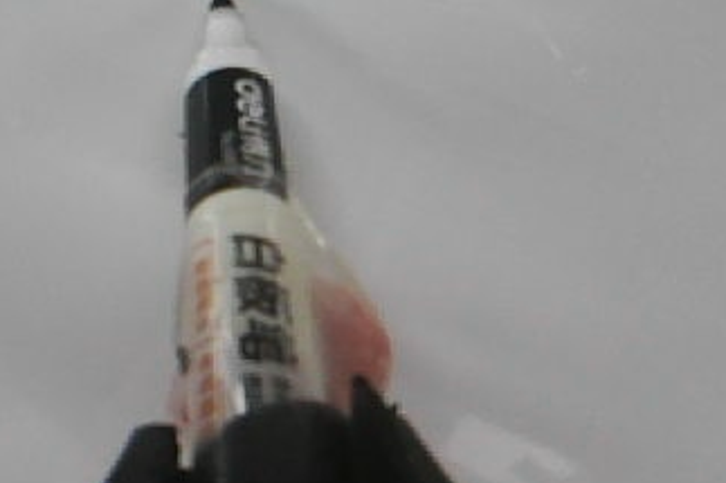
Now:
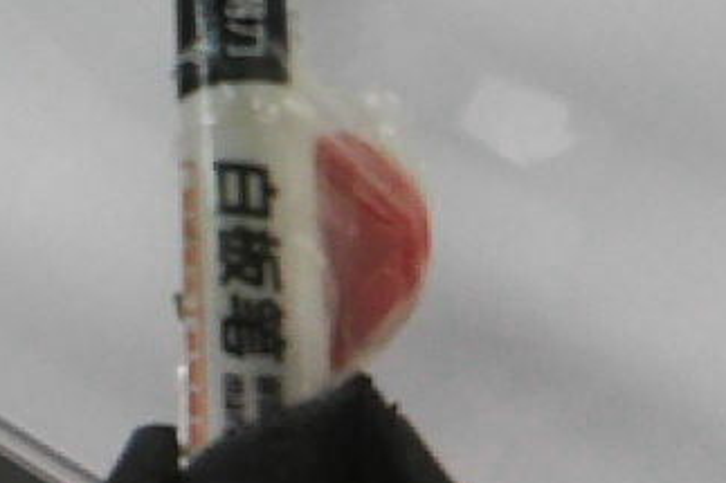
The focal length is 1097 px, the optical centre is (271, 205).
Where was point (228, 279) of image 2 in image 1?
moved
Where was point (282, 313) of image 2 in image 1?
moved
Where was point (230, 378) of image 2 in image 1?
moved
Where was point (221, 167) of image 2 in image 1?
moved
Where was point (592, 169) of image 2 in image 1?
out of view
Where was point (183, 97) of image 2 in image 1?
moved
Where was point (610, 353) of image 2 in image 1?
out of view
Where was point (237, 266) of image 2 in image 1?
moved
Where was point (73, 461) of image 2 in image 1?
out of view
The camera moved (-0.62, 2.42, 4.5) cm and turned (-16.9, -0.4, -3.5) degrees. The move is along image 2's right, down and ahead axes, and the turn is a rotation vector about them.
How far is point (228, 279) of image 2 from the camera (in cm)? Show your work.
Match in image 1: it moved, so can't triangulate
Depth by eye ≈ 11.2 cm
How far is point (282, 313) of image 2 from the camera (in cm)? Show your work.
Match in image 1: it moved, so can't triangulate
Depth by eye ≈ 11.2 cm
